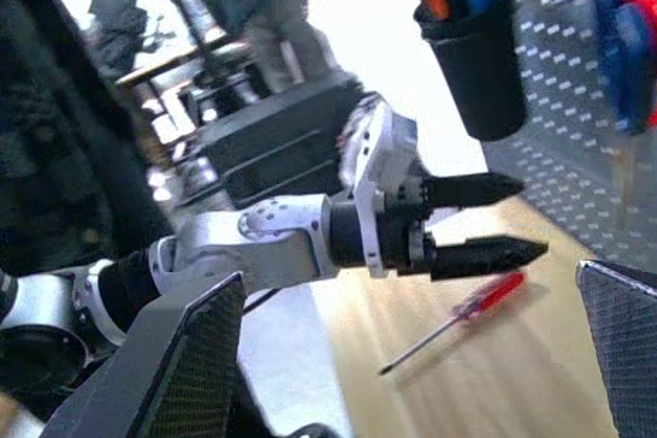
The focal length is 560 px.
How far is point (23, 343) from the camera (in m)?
0.37
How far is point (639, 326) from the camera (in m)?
0.08
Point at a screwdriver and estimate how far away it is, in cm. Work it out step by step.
Position in the image: (490, 295)
Edges: (399, 356), (523, 273)
Size in pixels = sqrt((523 - 399)**2 + (356 - 273)**2) = 149 px
Physical size ~ 15.0 cm
Distance from the camera = focal length * physical size / size in pixels = 560 * 15.0 / 149 = 56.4 cm
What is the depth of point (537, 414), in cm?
43.7
